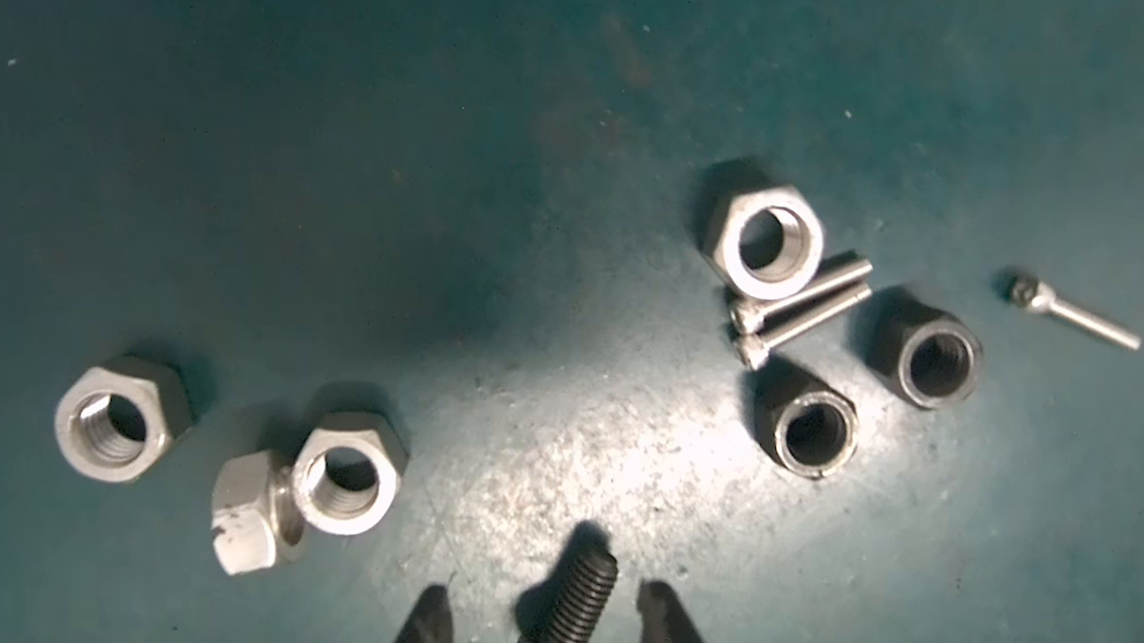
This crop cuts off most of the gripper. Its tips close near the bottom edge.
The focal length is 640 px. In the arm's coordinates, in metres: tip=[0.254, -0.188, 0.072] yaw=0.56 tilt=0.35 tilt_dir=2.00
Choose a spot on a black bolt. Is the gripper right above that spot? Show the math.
Black bolt: pixel (588, 577)
Spot straight below the gripper: (524, 449)
Error right in the picture ≈ 0.014 m
Error up in the picture ≈ -0.028 m
Picture right, in the arm's axes = (cos(yaw), sin(yaw)) = (cos(0.56), sin(0.56)) = (0.847, 0.531)
Picture up, in the arm's axes = (-sin(yaw), cos(yaw)) = (-0.531, 0.847)
Move = error right × picture right + error up × picture up = 0.014 × (0.847, 0.531) + (-0.028) × (-0.531, 0.847) = (0.027, -0.016) m
Goal = tip + move = (0.254, -0.188) + (0.027, -0.016) = (0.281, -0.204) m
Distance to move = √(0.027² + (-0.016)²) = 0.031 m
Lined up (within 0.02 m)? 0.031 ≥ 0.02, so no
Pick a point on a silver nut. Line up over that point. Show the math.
Silver nut: pixel (120, 414)
Spot straight below the gripper: (524, 449)
Error right in the picture ≈ -0.096 m
Error up in the picture ≈ 0.011 m
Picture right, in the arm's axes = (cos(yaw), sin(yaw)) = (cos(0.56), sin(0.56)) = (0.847, 0.531)
Picture up, in the arm's axes = (-sin(yaw), cos(yaw)) = (-0.531, 0.847)
Move = error right × picture right + error up × picture up = -0.096 × (0.847, 0.531) + 0.011 × (-0.531, 0.847) = (-0.087, -0.042) m
Goal = tip + move = (0.254, -0.188) + (-0.087, -0.042) = (0.167, -0.230) m
Distance to move = √((-0.087)² + (-0.042)²) = 0.097 m
Lined up to begin with (within 0.02 m)? 0.097 ≥ 0.02, so no
